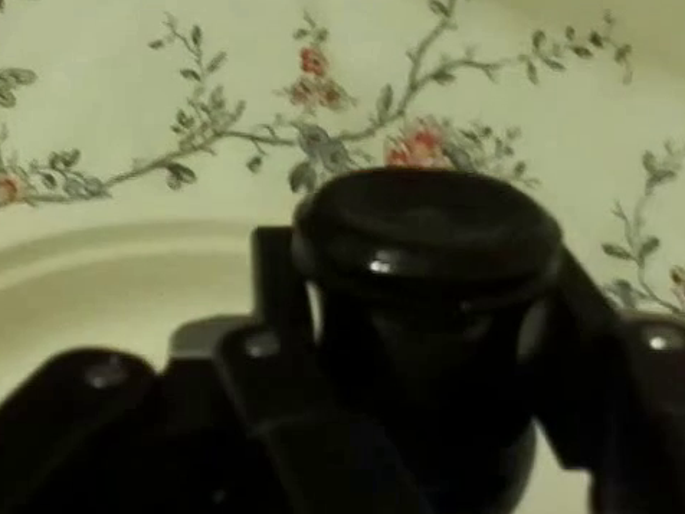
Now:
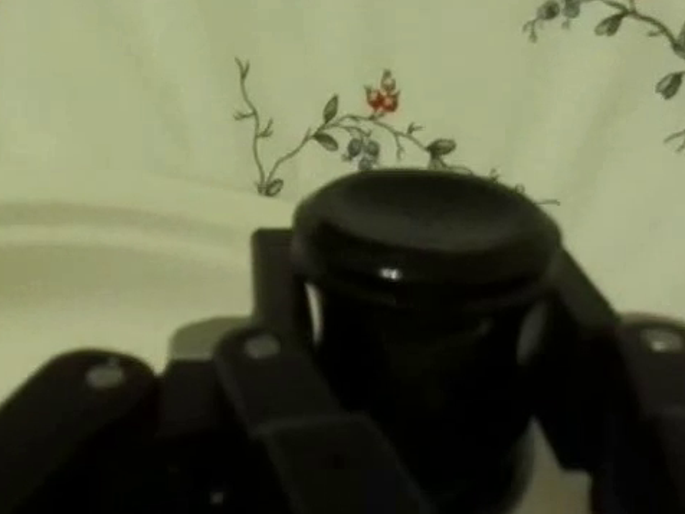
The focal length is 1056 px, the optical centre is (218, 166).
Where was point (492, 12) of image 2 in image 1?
hidden
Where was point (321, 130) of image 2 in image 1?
hidden
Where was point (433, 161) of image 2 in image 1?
hidden
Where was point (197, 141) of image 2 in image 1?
hidden
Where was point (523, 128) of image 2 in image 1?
hidden
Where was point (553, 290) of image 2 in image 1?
on the gripper
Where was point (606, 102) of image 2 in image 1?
hidden
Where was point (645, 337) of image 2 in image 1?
on the gripper
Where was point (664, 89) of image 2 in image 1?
out of view
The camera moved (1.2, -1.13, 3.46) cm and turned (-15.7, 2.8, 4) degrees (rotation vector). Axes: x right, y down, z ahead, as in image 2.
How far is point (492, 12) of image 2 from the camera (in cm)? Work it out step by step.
Same point in image 1: hidden, so can't triangulate
Depth ≈ 24.9 cm
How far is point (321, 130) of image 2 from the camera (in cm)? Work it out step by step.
Same point in image 1: hidden, so can't triangulate
Depth ≈ 24.3 cm
